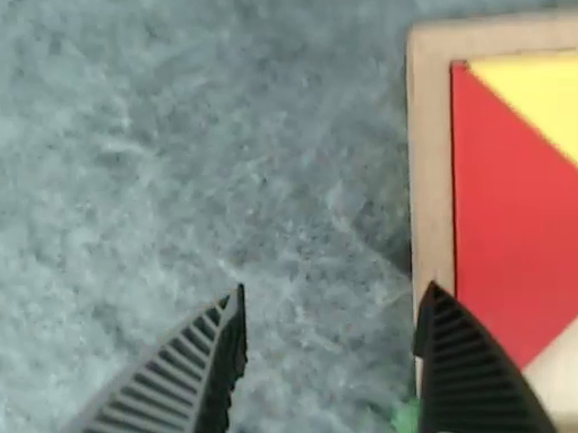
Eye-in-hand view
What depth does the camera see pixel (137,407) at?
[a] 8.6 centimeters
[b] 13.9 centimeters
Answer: [a] 8.6 centimeters
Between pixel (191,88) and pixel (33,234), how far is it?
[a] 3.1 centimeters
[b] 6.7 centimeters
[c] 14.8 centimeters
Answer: [b] 6.7 centimeters
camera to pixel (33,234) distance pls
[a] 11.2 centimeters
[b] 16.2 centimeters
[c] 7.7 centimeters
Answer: [b] 16.2 centimeters
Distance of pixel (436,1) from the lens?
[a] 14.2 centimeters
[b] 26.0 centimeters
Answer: [a] 14.2 centimeters
